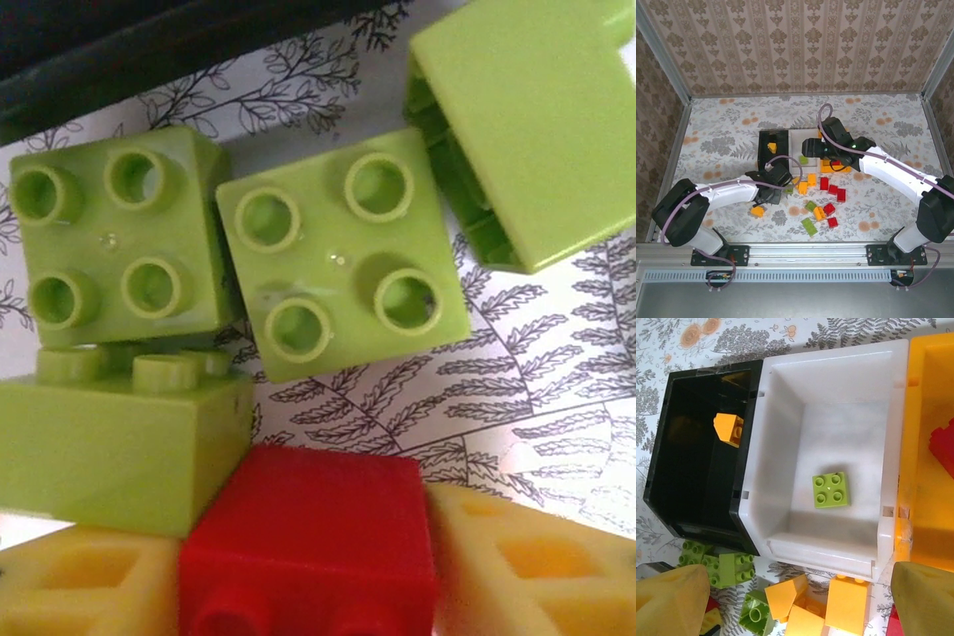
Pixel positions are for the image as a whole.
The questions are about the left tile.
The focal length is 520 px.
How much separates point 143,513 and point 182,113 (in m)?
0.07

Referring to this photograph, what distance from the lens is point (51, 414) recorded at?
7.1 cm

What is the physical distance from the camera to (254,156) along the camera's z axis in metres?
0.10

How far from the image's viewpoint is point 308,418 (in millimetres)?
99

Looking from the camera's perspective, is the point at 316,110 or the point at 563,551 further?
the point at 316,110

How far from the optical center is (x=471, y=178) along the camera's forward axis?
70mm

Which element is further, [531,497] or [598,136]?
[531,497]

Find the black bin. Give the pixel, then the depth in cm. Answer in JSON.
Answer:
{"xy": [79, 54], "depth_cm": 6.4}

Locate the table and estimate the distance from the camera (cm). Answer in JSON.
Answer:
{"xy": [542, 399], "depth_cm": 9.3}

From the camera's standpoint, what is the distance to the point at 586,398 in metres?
0.09

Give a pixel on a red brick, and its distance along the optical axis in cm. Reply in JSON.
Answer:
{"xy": [304, 530], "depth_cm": 7.0}

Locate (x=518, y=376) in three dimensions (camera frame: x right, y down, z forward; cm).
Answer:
(3.6, 1.0, 9.3)

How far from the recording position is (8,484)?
0.07 metres

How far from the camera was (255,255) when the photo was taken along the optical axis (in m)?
0.08

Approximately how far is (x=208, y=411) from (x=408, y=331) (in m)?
0.03

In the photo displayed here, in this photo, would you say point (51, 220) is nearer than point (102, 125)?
Yes

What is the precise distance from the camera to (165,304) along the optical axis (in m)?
0.08

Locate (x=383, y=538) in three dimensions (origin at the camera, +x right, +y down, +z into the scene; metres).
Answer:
(0.009, 0.030, 0.070)

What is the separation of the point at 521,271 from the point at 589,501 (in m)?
0.05

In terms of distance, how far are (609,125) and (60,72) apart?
6.7 centimetres
